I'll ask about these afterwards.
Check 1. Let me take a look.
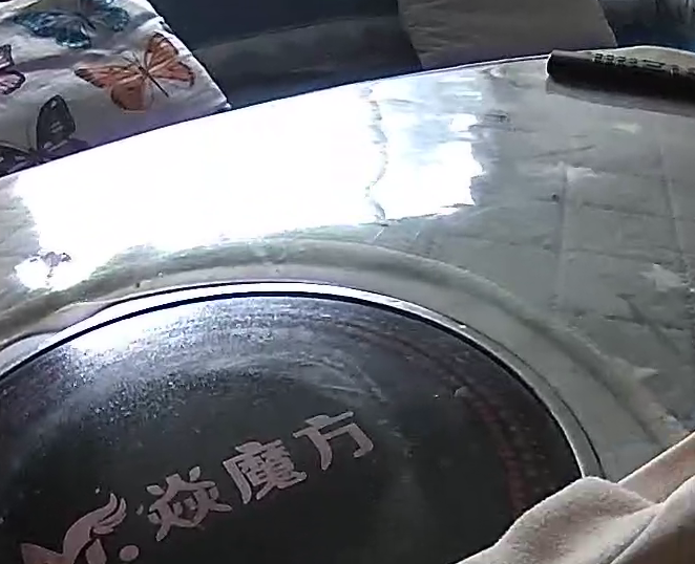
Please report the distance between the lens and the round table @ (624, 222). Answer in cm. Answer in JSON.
{"answer_cm": 36.0}
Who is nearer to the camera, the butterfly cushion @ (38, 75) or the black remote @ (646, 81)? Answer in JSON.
{"answer": "black remote"}
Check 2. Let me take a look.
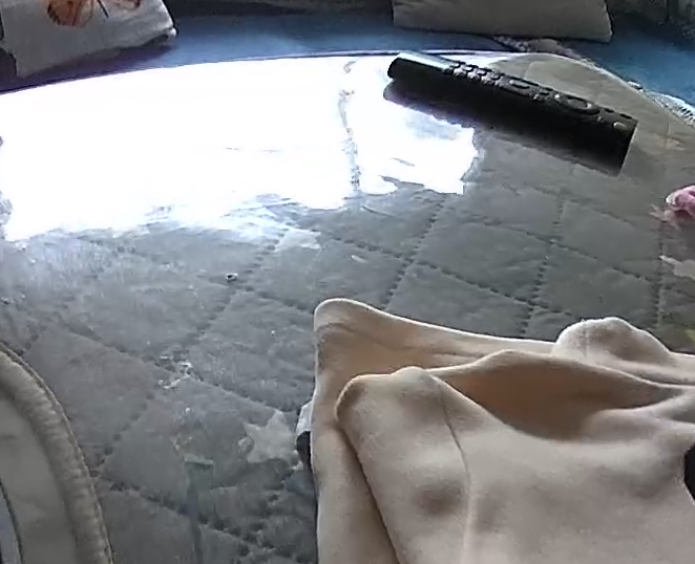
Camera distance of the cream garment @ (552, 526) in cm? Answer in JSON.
{"answer_cm": 19.5}
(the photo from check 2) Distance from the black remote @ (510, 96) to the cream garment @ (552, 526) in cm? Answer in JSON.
{"answer_cm": 34.6}
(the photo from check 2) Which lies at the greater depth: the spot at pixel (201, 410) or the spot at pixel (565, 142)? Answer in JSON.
{"answer": "spot at pixel (565, 142)"}
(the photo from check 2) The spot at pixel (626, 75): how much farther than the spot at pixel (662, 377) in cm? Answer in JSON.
{"answer_cm": 141.7}
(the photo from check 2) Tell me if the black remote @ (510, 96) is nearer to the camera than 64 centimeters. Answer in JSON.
{"answer": true}
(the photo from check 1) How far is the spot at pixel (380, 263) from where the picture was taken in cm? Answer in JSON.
{"answer_cm": 33.3}
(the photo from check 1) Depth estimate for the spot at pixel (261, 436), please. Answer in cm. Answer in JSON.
{"answer_cm": 24.4}
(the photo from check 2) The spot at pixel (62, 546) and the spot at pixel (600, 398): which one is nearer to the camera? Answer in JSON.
{"answer": "spot at pixel (62, 546)"}
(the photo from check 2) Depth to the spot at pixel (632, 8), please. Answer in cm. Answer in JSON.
{"answer_cm": 205.5}
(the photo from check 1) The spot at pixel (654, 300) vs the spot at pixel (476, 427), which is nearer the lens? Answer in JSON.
{"answer": "spot at pixel (476, 427)"}
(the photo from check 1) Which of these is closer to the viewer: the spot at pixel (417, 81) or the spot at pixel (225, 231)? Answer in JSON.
{"answer": "spot at pixel (225, 231)"}
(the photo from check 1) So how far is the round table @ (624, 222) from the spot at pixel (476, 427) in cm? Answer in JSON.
{"answer_cm": 16.8}
